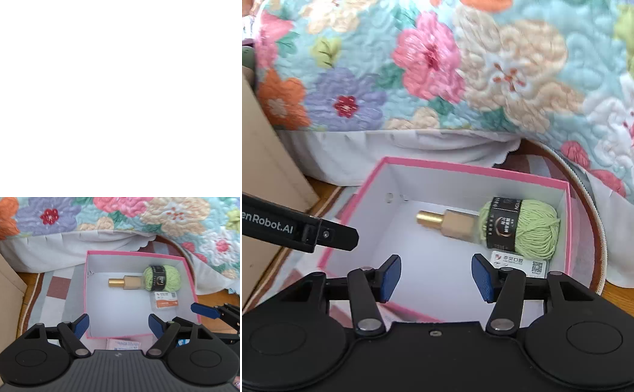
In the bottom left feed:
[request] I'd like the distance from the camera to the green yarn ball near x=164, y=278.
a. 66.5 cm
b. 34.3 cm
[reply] b.
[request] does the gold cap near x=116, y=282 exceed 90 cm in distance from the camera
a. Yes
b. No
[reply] b.
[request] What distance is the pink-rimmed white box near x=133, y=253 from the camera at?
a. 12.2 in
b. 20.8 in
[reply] a.
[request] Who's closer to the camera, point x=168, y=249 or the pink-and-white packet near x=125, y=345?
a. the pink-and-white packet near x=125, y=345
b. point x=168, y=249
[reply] a.
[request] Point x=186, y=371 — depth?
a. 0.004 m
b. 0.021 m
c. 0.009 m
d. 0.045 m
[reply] d.
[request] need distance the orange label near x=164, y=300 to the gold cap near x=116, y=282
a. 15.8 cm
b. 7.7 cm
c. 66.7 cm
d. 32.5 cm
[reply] a.
